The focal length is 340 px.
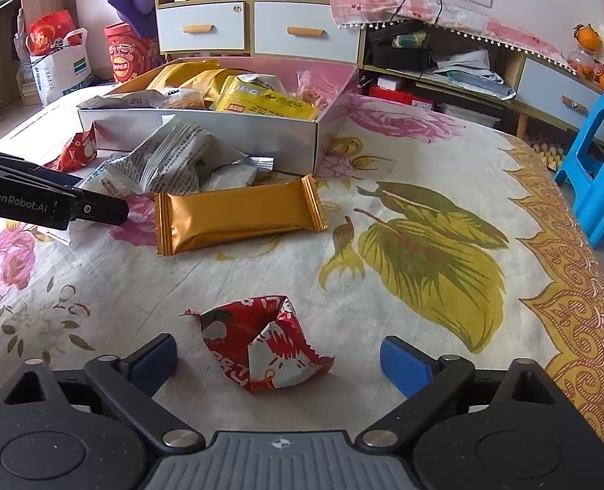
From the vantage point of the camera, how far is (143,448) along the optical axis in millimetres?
48

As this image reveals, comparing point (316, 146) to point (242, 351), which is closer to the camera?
point (242, 351)

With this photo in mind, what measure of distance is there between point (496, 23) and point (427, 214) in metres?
1.097

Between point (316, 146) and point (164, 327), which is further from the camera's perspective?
point (316, 146)

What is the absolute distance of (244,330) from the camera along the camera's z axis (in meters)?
0.135

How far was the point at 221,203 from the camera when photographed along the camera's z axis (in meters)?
0.208

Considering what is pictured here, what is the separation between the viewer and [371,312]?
0.177 meters

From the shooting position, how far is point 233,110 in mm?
258

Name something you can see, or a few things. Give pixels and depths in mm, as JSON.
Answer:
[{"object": "gold bar", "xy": [234, 218], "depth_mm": 205}, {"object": "white nut pack", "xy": [171, 158], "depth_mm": 212}]

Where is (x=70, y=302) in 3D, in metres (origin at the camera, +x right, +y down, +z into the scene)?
(-0.136, 0.033, 0.164)

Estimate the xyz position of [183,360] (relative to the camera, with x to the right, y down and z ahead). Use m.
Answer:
(-0.055, 0.054, 0.147)

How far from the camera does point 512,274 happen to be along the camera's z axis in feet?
0.665

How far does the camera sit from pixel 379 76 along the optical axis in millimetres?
1070

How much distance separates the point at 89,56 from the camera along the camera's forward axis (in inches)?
56.46

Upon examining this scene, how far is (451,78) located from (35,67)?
189.0 centimetres

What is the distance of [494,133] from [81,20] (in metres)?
2.052

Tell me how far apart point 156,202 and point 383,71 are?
3.454ft

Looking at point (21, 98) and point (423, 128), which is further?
point (21, 98)
